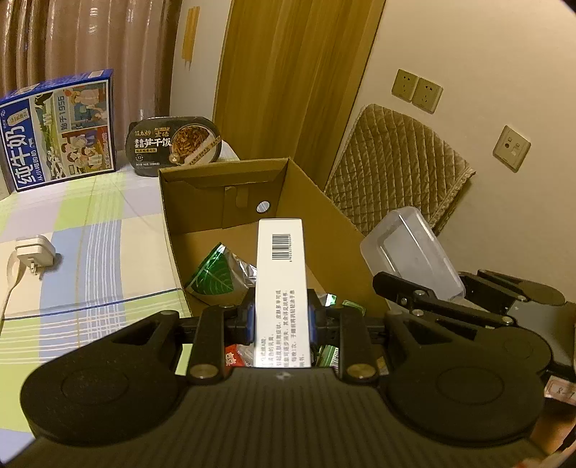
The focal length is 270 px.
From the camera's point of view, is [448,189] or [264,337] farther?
[448,189]

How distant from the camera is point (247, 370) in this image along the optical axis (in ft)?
0.201

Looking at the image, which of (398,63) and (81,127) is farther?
(398,63)

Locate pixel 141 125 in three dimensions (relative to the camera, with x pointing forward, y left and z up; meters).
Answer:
(0.469, 0.291, 0.212)

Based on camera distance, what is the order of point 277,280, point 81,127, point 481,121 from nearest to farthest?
point 277,280
point 81,127
point 481,121

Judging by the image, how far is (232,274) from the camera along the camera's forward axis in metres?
0.333

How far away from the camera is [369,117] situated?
762mm

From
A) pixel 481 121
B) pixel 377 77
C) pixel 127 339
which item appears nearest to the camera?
pixel 127 339

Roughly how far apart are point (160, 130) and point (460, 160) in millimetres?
702

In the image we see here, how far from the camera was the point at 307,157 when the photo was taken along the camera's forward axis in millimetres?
945

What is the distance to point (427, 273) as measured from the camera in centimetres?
17.3

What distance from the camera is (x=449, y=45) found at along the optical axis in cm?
50.4

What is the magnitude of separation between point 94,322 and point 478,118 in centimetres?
89.0

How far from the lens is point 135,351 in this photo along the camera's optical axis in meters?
0.061

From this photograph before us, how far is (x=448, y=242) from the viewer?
67.6 centimetres

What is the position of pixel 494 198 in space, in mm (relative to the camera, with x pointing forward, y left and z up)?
(530, -543, 80)

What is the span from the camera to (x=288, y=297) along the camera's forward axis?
0.129 metres

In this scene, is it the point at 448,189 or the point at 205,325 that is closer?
the point at 205,325

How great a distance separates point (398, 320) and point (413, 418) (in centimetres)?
4.9

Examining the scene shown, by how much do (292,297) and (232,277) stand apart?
0.215 meters

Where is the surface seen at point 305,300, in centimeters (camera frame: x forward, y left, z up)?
(12.8, -1.1, -3.5)

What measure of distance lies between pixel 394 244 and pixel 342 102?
80.0 cm

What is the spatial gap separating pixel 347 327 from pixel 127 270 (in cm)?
37.0
